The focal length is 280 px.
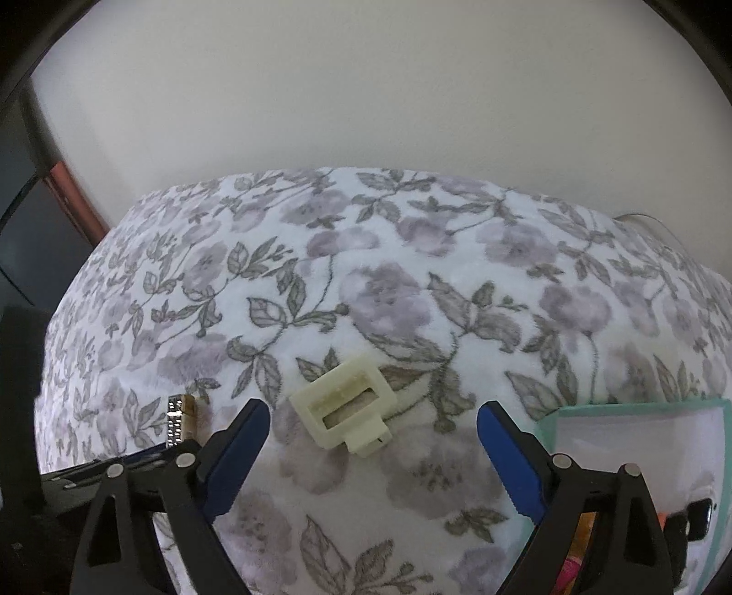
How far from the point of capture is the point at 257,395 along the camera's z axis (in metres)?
0.183

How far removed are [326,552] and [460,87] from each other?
426 mm

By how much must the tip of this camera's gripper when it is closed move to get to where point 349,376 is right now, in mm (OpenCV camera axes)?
(-13, -7, 22)

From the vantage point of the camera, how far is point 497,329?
18.3 centimetres

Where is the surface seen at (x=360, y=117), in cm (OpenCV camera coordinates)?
(-1.3, -26.0, 29.0)

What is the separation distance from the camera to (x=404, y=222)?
25.4cm

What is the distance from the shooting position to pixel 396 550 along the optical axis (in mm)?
121

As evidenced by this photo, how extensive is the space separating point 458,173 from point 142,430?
1.456 ft

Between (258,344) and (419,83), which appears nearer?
(258,344)

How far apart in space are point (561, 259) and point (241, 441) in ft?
0.881

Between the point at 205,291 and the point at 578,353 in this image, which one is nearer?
the point at 578,353

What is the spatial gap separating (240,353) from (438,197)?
0.795ft

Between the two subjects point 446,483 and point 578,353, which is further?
point 578,353

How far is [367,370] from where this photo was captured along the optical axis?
15.3cm

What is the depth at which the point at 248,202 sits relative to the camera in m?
0.323

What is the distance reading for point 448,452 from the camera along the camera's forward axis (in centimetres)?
14.8

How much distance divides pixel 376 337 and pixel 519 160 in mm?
277

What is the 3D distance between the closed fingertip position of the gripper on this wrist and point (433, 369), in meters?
0.062

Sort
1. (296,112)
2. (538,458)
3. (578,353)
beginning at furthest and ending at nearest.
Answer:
(296,112)
(578,353)
(538,458)

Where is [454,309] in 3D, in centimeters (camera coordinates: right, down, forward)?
(6.0, -0.9, 19.7)

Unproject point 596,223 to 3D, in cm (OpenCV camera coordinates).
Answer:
(25.5, -11.2, 22.7)

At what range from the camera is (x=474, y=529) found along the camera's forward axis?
0.120m

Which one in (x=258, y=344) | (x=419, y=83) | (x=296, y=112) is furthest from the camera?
(x=296, y=112)

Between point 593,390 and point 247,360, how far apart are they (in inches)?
10.05

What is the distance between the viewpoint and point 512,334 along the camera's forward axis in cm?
17.9

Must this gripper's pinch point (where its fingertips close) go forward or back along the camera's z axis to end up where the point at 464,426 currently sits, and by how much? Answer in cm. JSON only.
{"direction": "forward", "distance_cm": 2.5}

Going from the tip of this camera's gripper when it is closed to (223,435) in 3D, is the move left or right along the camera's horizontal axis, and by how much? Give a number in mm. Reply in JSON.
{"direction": "left", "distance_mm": 52}
